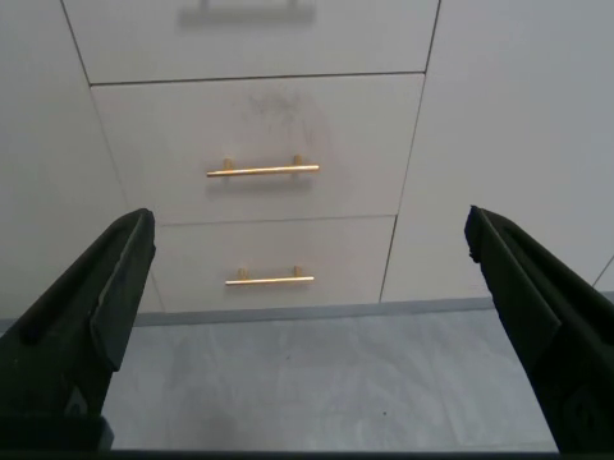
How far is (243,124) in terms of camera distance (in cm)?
51.4

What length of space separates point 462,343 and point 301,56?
637mm

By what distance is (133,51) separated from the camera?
17.54 inches

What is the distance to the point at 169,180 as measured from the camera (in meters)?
0.561

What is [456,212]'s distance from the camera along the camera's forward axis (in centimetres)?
64.2

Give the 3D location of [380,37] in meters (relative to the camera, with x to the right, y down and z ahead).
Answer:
(0.079, -0.210, 0.457)

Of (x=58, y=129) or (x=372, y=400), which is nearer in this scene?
(x=58, y=129)

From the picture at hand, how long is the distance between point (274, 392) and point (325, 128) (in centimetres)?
48.6

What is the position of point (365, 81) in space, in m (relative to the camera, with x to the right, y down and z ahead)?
(0.067, -0.173, 0.489)

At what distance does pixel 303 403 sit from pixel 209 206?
0.394m

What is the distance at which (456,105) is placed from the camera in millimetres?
522

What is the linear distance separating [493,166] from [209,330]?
0.606 m

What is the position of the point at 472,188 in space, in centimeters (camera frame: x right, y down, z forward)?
(23.7, -6.0, 61.3)

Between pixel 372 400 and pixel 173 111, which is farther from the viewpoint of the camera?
pixel 372 400

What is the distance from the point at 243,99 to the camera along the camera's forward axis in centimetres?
49.2

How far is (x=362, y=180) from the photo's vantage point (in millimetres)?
585

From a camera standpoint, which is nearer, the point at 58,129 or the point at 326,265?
the point at 58,129

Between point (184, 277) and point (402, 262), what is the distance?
0.366m

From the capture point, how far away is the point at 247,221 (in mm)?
618

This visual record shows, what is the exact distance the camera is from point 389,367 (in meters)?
0.789

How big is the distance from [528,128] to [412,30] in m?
0.217
